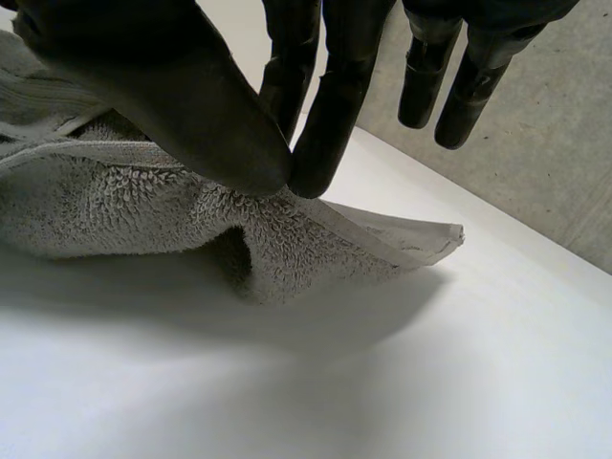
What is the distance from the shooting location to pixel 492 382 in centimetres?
23.3

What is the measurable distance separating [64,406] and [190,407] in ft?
0.152

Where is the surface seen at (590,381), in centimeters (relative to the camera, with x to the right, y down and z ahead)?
(20.8, 11.2, 27.0)

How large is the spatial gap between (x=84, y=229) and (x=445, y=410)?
206 millimetres

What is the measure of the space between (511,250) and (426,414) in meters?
0.357

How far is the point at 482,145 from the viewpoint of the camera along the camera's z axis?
69.6cm

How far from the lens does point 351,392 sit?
190 millimetres

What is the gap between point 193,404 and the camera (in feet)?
0.513

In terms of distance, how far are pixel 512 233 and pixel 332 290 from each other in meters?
0.415

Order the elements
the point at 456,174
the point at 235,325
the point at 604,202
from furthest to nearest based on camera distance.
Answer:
the point at 456,174, the point at 604,202, the point at 235,325

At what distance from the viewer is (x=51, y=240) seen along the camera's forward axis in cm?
18.8

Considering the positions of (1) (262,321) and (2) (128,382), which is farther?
(1) (262,321)

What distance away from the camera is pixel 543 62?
2.006 ft

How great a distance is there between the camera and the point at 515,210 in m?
0.648

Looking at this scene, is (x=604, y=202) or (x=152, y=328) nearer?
(x=152, y=328)

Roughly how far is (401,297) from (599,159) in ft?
1.576

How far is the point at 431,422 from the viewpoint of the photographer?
190mm

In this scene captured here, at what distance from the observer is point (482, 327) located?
28.5 centimetres

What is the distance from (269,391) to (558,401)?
19.4 cm

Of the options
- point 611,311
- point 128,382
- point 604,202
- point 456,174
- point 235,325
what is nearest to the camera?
point 128,382

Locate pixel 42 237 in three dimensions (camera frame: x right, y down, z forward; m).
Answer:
(-0.131, 0.006, 0.188)

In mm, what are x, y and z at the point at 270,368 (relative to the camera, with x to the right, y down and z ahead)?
(-16, 70, 186)

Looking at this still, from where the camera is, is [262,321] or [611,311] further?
[611,311]
